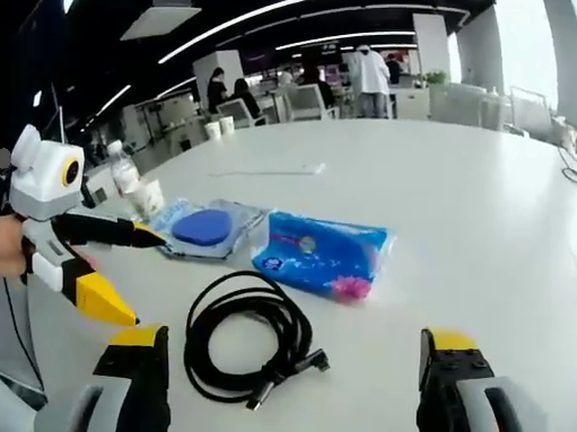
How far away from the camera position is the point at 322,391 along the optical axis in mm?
132

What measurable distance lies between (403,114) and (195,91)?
4.83 metres

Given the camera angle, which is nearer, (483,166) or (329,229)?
(329,229)

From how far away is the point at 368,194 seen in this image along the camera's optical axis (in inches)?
13.94

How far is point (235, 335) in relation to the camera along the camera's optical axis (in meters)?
0.19

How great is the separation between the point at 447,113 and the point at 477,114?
22.4cm

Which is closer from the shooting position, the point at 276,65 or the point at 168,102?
the point at 276,65

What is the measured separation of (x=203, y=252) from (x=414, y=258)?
251 millimetres

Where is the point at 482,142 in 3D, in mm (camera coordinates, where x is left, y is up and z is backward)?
(-577, 228, -512)

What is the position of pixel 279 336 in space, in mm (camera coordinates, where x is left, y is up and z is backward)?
(8, -97, -175)

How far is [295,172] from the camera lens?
485 mm

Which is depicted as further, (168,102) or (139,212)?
(168,102)

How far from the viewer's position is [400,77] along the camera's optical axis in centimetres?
437.1

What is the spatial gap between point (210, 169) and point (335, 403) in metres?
0.63

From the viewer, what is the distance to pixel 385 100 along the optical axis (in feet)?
8.12

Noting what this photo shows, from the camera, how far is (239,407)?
0.13 m

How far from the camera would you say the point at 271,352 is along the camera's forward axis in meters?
0.17

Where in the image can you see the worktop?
(505, 210)
